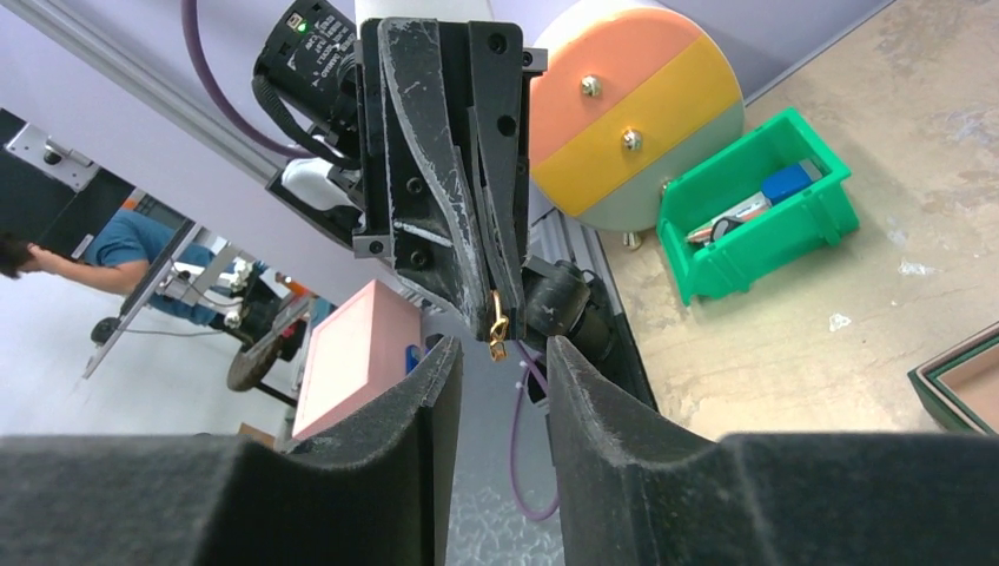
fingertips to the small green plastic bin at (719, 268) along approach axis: 238 millimetres
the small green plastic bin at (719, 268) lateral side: Right
